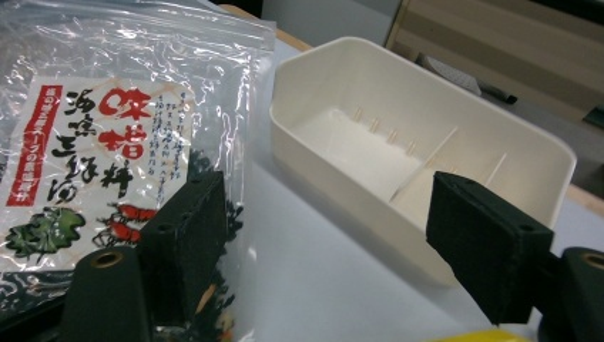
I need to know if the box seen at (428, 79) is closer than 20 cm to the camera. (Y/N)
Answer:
N
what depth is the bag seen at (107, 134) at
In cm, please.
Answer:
Approximately 18.9 cm
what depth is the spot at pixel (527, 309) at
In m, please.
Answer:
Approximately 0.070 m
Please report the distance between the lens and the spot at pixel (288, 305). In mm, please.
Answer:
Approximately 215 mm
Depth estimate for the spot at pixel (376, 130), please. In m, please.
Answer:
Approximately 0.363 m
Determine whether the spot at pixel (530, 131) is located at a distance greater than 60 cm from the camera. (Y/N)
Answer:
N
